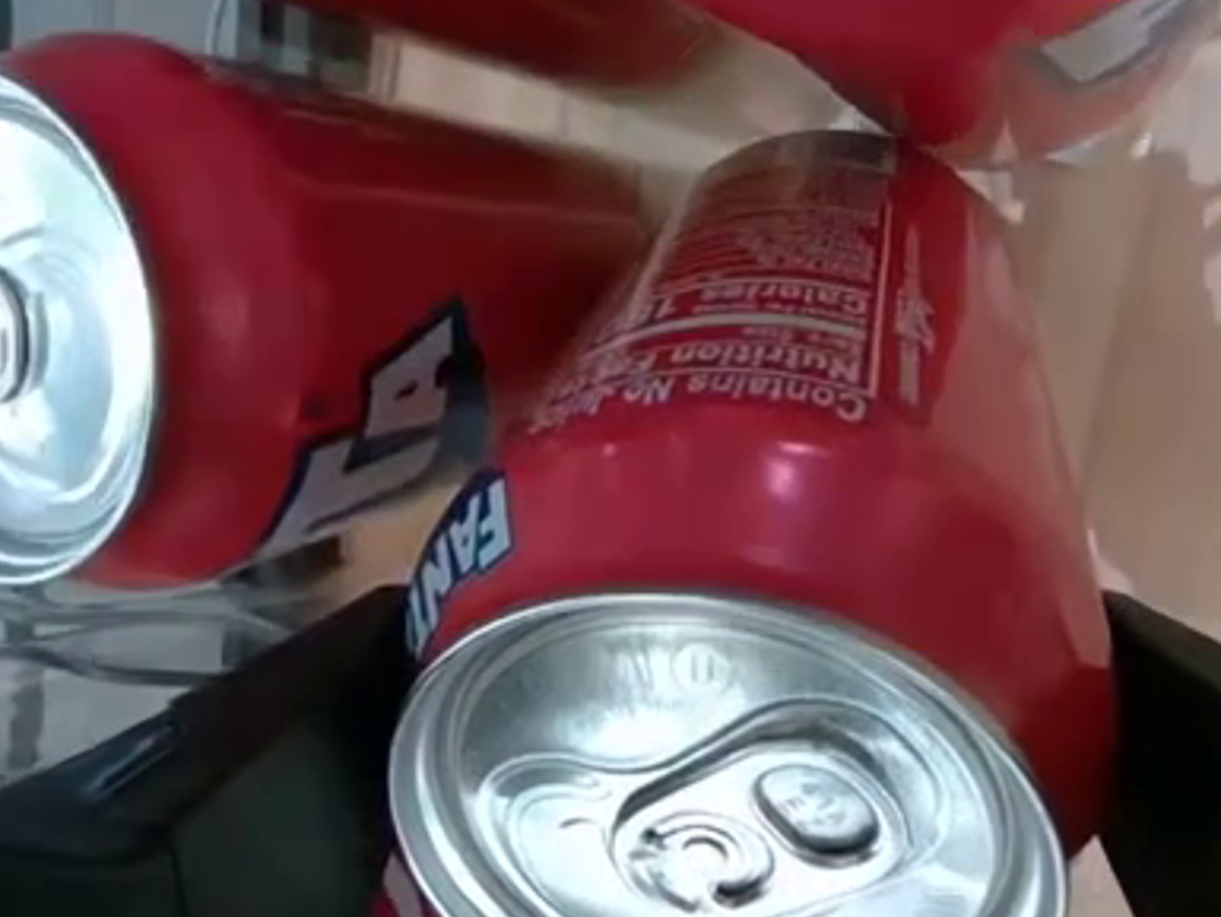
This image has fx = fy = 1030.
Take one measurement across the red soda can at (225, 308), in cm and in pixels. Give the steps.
True size ≈ 5.6 cm
Edge pixels: (225, 65), (225, 572)
Size in pixels = 572 − 65 = 507 px
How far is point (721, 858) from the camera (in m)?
0.082
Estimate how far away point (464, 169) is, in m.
0.139
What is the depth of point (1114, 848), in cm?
9.1
